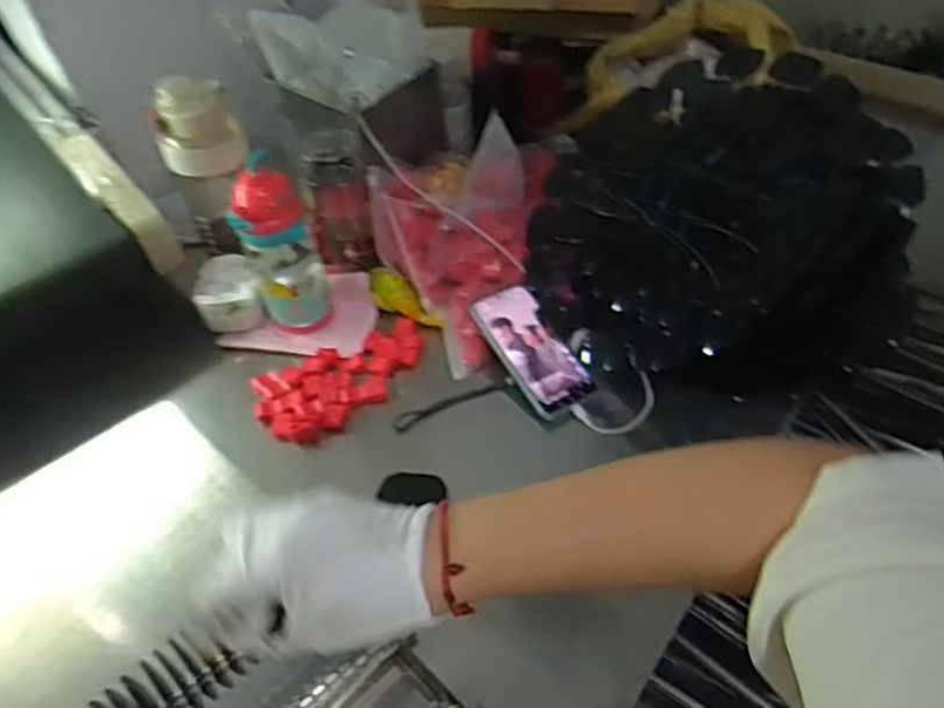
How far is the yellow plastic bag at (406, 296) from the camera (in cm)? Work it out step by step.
Opposite edges: (378, 267), (434, 327)
True size ~ 9.8 cm
Apparent size = sqrt((434 - 378)**2 + (327 - 267)**2) = 82 px
Focal length ~ 770 px
Distance from the camera = focal length * true size / apparent size = 770 * 9.8 / 82 = 92.0 cm
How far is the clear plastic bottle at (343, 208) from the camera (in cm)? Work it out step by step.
Opposite edges: (327, 129), (347, 270)
True size ~ 16.7 cm
Apparent size = sqrt((347 - 327)**2 + (270 - 129)**2) = 142 px
Distance from the camera = focal length * true size / apparent size = 770 * 16.7 / 142 = 90.6 cm
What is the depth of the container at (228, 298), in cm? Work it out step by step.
Opposite edges: (228, 254), (228, 333)
True size ~ 9.4 cm
Apparent size = 333 - 254 = 79 px
Distance from the camera = focal length * true size / apparent size = 770 * 9.4 / 79 = 91.6 cm
